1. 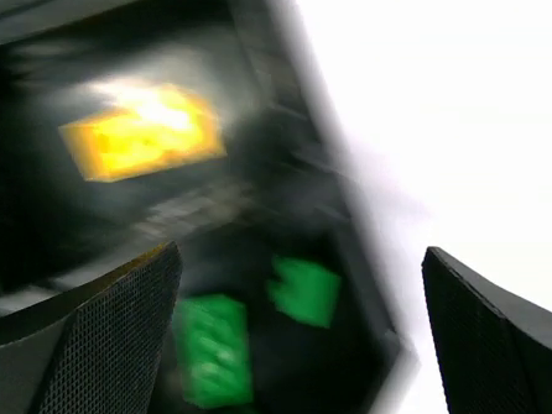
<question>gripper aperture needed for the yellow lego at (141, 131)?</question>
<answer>0.050 m</answer>
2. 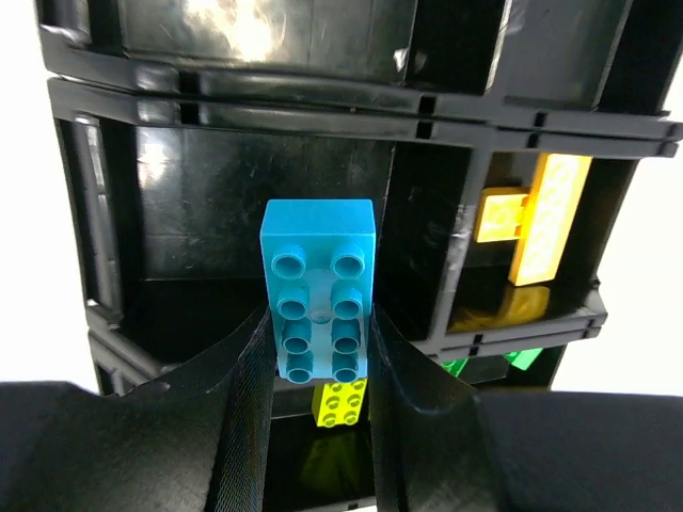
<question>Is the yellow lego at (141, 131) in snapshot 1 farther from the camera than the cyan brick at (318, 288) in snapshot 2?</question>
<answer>yes</answer>
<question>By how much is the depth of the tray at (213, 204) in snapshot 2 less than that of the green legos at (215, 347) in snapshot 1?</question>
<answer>0.063 m</answer>
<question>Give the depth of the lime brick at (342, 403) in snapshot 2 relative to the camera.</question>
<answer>0.282 m</answer>
